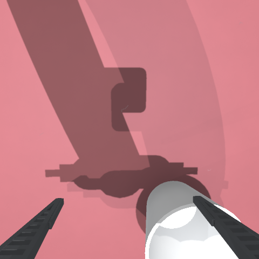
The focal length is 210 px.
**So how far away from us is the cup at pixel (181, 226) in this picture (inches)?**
That's 10.2 in.

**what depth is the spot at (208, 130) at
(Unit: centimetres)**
Looks like 24.6 cm.

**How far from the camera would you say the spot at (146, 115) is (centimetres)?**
Close to 23.8 cm.

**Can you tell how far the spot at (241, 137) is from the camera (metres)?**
Somewhere near 0.250 m.

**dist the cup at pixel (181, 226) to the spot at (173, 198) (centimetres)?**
Estimated: 8.5 cm.

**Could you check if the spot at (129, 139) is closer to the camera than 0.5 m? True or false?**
true

